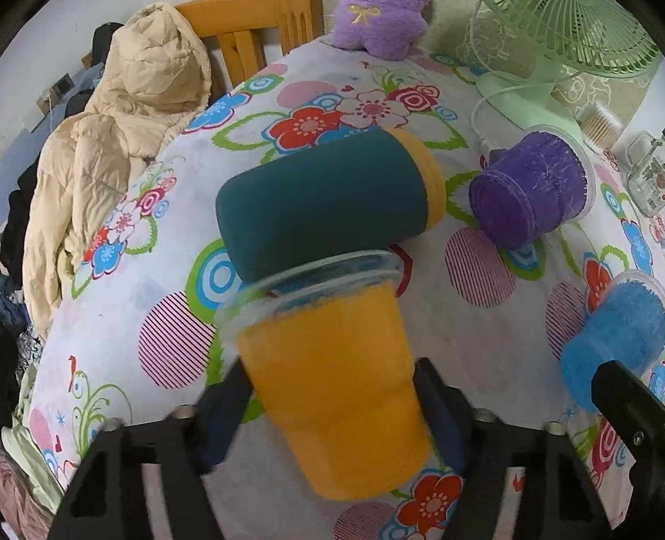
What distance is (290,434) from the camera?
0.080m

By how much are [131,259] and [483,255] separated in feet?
0.820

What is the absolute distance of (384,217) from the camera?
0.399ft

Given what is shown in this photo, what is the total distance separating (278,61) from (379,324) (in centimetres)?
38.4

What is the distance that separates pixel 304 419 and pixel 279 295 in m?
0.040

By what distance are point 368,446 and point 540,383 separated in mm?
128

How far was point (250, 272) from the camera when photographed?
0.406 feet

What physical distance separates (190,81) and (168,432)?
650 millimetres

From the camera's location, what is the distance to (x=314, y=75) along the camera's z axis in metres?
0.262

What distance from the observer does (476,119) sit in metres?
0.226

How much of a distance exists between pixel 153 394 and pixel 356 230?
0.496 feet

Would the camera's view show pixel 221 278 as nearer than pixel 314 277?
No

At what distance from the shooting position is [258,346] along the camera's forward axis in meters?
0.082

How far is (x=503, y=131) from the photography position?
0.221 meters

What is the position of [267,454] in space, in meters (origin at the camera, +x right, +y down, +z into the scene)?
(-0.034, 0.095, 0.113)

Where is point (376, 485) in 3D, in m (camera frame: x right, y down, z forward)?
(0.015, 0.073, 0.070)

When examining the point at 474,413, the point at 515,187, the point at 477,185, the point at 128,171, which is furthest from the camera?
the point at 128,171

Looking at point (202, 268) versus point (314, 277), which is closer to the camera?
point (314, 277)

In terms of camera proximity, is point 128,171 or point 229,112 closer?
point 229,112

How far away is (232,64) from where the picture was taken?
44.4 cm

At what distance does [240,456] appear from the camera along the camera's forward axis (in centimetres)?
11.2

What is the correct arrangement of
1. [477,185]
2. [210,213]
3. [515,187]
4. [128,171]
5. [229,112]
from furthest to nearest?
1. [128,171]
2. [229,112]
3. [210,213]
4. [477,185]
5. [515,187]

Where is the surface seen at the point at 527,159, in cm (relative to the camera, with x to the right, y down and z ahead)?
(11.8, -7.0, 12.3)
